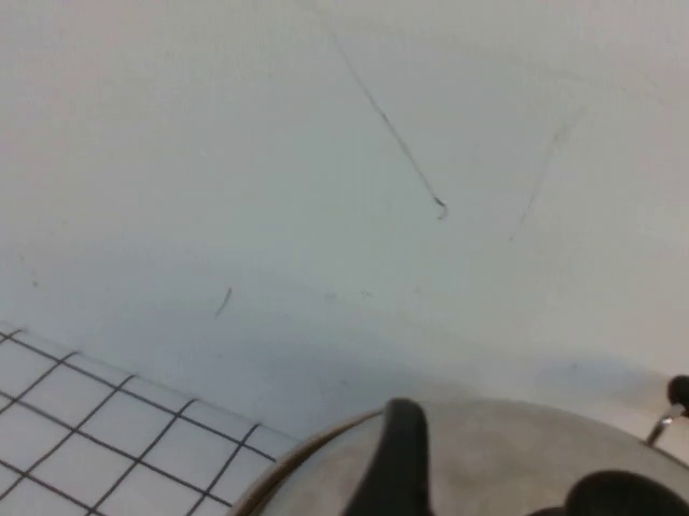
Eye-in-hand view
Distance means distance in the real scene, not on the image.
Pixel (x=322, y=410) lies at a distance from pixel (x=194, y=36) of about twenty-three centimetres.
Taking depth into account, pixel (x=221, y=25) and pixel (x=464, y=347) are twenty-one centimetres apart.
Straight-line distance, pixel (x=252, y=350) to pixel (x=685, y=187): twenty-six centimetres.
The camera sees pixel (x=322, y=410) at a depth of forty-two centimetres.
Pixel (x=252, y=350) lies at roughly forty-two centimetres from the camera.
